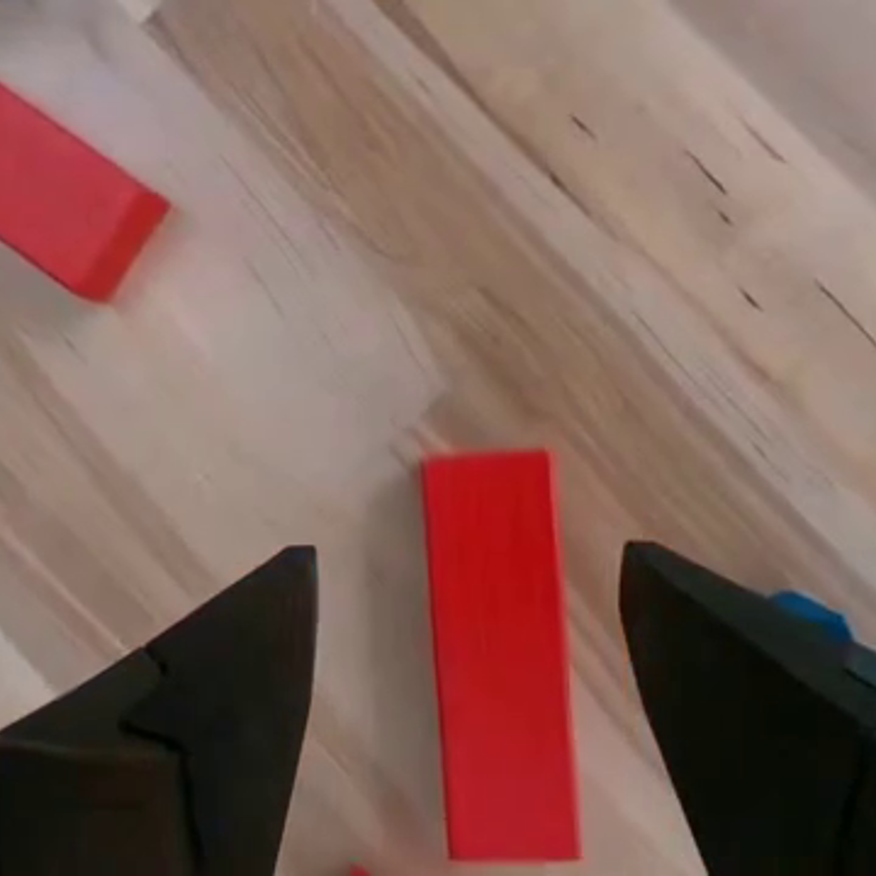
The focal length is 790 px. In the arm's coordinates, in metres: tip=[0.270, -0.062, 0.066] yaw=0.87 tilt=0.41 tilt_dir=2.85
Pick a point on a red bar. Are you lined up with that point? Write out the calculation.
Red bar: at (492, 643)
Spot straight below the gripper: (503, 533)
Offset right in the picture ≈ -0.001 m
Offset up in the picture ≈ -0.023 m
Picture right, in the arm's axes = (cos(yaw), sin(yaw)) = (cos(0.87), sin(0.87)) = (0.645, 0.764)
Picture up, in the arm's axes = (-sin(yaw), cos(yaw)) = (-0.764, 0.645)
Move = offset right · picture right + offset up · picture up = -0.001 · (0.645, 0.764) + (-0.023) · (-0.764, 0.645) = (0.017, -0.016) m
Target = tip + move = (0.270, -0.062) + (0.017, -0.016) = (0.287, -0.078) m
Distance to move = √(0.017² + (-0.016)²) = 0.023 m
Lined up (within 0.02 m)? 0.023 ≥ 0.02, so no
